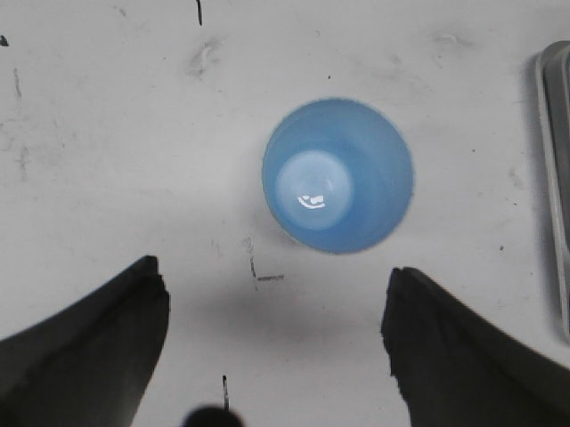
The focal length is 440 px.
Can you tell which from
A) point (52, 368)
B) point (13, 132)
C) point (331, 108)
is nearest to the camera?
point (52, 368)

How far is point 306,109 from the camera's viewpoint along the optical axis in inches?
8.52

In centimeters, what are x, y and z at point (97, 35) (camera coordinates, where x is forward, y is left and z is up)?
(29.1, 12.4, 10.5)

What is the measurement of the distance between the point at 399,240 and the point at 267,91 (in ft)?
0.440

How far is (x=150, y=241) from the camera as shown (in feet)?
0.913

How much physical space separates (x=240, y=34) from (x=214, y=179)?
4.01 inches

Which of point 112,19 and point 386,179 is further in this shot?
point 112,19

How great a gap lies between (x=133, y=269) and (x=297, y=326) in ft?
0.638

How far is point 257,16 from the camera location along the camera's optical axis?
0.302 m

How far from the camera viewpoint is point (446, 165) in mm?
300

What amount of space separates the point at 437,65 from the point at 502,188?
96 millimetres

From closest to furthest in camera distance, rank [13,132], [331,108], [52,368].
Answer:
1. [52,368]
2. [331,108]
3. [13,132]

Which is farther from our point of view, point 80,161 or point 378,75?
point 378,75

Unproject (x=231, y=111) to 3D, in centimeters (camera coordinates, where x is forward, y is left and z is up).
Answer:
(29.2, 3.7, 5.5)

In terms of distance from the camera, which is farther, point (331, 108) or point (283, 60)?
point (283, 60)

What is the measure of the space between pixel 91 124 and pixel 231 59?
101 millimetres

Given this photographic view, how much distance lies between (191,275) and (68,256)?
0.076m

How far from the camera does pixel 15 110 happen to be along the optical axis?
28.1 centimetres

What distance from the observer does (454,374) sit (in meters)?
0.083

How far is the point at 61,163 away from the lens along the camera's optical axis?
0.917 feet

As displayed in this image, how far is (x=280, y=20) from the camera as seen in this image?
0.994 feet

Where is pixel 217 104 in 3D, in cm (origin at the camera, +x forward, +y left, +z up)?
(29.2, 4.5, 6.0)

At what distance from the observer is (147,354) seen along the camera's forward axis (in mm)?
102
